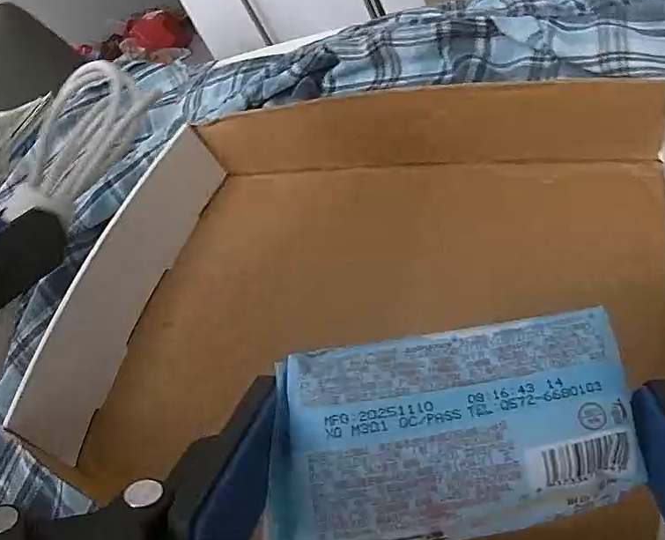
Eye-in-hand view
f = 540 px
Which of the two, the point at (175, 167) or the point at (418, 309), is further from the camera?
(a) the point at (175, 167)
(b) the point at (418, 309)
(a) the point at (175, 167)
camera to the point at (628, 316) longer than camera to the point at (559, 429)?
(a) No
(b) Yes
(b) Yes
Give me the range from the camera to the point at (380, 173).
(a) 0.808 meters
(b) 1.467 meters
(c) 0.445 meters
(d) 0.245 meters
(d) 0.245 meters
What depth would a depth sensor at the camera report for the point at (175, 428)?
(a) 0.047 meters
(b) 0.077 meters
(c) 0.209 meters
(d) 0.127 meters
(c) 0.209 meters
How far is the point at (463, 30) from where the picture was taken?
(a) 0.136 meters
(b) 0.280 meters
(b) 0.280 meters
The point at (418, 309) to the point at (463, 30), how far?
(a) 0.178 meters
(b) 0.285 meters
(a) 0.178 meters
